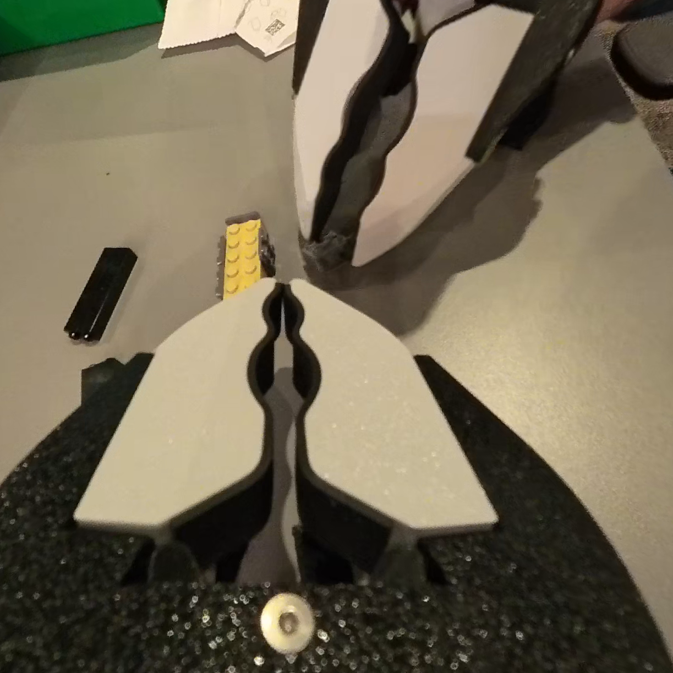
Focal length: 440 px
Q: which of pixel [651, 191] and pixel [531, 524] does the camera see from farther away
A: pixel [651, 191]
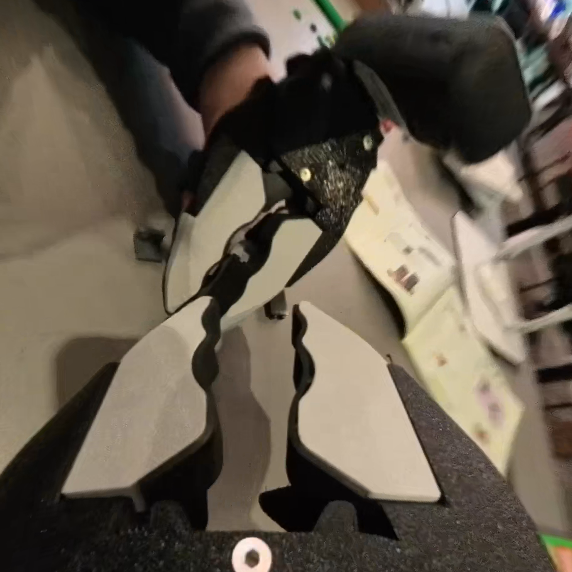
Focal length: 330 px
Q: which of pixel [223, 228] and pixel [243, 240] does the camera see from farther away
A: pixel [243, 240]
